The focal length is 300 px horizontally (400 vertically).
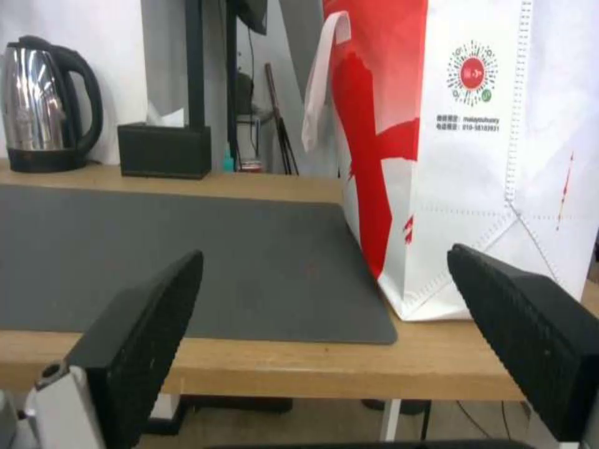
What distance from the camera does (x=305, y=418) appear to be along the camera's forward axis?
1267 millimetres

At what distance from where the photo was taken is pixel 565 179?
0.928 ft

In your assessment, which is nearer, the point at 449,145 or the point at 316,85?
the point at 449,145

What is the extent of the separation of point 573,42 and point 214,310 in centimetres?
37.7

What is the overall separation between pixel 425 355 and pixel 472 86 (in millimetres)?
187

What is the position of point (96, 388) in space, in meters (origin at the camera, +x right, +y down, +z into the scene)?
(-0.046, 0.027, 0.068)

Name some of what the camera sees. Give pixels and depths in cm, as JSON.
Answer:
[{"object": "bag", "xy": [475, 155], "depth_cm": 28.2}]

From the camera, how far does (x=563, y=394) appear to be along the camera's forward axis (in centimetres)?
7.2

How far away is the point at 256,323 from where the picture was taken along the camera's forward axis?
12.02 inches

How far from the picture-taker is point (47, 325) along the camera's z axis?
0.286 meters

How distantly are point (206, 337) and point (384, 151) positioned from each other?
0.220 m

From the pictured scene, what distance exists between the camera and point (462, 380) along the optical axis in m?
0.264

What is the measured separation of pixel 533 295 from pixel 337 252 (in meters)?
0.378

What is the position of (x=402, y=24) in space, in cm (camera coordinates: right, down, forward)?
(9.4, -13.9, 27.9)

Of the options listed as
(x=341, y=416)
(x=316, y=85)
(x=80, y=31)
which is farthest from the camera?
(x=341, y=416)

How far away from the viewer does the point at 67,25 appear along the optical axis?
0.796 metres

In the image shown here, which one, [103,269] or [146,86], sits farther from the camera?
[146,86]

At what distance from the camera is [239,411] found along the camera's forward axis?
4.156ft
